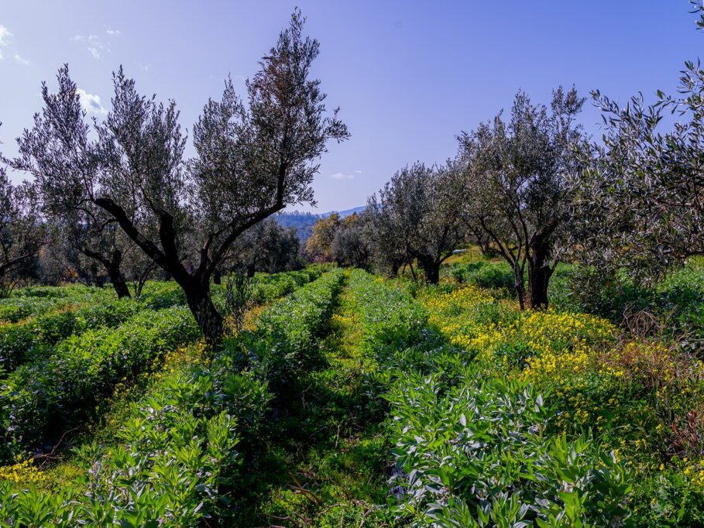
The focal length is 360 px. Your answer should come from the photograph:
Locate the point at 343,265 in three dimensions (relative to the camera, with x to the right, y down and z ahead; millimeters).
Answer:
(-1716, 233, 66980)

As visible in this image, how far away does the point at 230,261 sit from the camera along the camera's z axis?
32.2 m

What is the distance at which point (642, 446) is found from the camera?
18.1 ft

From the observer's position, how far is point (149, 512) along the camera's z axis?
3.19 m

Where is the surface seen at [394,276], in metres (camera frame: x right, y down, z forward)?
(3.95, 1.14, 33.62)

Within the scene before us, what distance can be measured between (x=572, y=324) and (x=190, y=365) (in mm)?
10617

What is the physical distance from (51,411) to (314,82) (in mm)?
10478

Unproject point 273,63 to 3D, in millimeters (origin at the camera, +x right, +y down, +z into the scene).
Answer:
(-2287, -5810, 10259)

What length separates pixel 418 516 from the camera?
3.34 m

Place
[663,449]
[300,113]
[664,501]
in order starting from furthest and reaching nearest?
[300,113]
[663,449]
[664,501]

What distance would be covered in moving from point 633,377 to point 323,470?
232 inches

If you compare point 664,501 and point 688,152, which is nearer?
point 664,501

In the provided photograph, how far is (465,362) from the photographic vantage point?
289 inches

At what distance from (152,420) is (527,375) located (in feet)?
22.1

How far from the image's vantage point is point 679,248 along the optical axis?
5.47 metres

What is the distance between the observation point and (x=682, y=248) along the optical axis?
5.46 meters

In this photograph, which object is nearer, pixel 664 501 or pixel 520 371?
pixel 664 501

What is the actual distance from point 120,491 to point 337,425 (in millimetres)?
4279

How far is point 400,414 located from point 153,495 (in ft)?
10.00

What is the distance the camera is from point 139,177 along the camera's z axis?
10796mm

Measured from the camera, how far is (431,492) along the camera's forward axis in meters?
3.34

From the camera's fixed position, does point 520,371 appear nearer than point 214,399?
No

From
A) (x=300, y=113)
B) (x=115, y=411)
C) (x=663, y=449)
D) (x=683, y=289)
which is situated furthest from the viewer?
(x=683, y=289)
